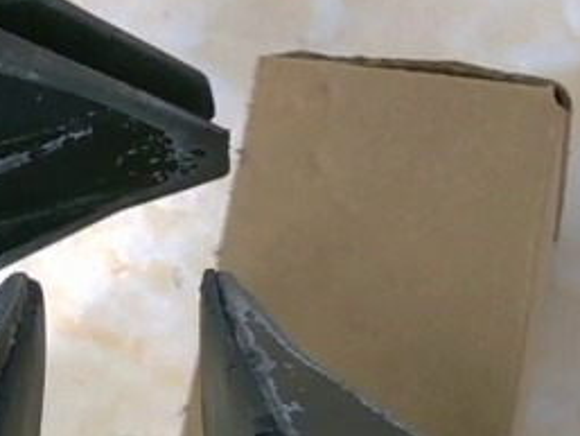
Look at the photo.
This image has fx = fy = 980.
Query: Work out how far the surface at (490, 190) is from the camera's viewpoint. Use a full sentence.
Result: The camera is separated from the surface at (490, 190) by 0.191 meters.
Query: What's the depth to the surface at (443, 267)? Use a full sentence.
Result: The surface at (443, 267) appears at a camera distance of 0.191 meters.
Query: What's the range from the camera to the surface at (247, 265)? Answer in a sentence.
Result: The camera's distance to the surface at (247, 265) comes out to 0.199 meters.
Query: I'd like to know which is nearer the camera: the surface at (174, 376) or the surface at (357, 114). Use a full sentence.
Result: In this photo, of the surface at (174, 376) and the surface at (357, 114), the one closer to the camera is the surface at (357, 114).
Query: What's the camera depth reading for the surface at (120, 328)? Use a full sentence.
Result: The range from the camera to the surface at (120, 328) is 0.404 meters.
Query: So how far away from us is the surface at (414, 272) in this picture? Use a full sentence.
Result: The z-distance from the camera to the surface at (414, 272) is 0.192 meters.
